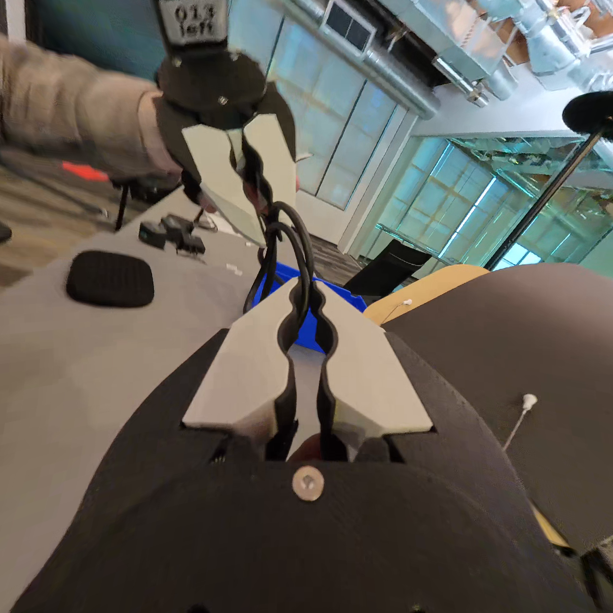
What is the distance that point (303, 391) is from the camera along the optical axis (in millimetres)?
474

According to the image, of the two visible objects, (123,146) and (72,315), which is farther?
(72,315)

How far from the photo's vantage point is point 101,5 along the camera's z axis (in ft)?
8.023

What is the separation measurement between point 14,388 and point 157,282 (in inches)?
12.33

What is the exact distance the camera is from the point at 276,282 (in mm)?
633

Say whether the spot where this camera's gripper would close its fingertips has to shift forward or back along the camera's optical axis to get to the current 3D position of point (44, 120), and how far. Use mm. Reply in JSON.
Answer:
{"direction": "forward", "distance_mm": 108}

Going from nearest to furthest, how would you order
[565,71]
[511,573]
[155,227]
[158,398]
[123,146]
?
[511,573] → [158,398] → [123,146] → [155,227] → [565,71]

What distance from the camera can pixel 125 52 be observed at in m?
2.632

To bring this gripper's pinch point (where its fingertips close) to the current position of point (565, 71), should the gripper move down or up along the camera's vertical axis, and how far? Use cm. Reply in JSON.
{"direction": "up", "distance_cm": 213.2}

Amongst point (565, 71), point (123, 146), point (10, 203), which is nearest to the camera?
point (123, 146)

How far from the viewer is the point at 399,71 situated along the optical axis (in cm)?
378.7

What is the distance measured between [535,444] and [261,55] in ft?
18.138

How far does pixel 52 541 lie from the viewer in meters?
0.208

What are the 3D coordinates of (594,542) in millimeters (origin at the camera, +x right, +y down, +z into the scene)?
(227, 186, 203)

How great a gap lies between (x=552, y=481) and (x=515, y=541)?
28.9cm

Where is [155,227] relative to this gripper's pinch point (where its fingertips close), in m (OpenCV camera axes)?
(-0.472, -0.232, 0.652)

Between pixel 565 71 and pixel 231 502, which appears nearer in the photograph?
pixel 231 502

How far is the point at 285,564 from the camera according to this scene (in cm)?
4.0

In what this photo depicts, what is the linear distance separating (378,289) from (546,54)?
2849mm

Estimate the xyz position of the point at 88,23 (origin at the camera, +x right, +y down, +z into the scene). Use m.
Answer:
(-2.108, -2.738, 2.485)

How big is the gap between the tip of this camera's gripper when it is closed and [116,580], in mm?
130

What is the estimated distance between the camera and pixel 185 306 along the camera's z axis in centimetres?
53.2

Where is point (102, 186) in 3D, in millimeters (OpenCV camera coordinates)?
(-2221, -1301, 2798)

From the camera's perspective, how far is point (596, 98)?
3.888 ft

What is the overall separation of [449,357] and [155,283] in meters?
0.573

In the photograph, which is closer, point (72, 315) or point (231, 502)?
point (231, 502)

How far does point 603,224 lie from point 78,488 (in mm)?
6538
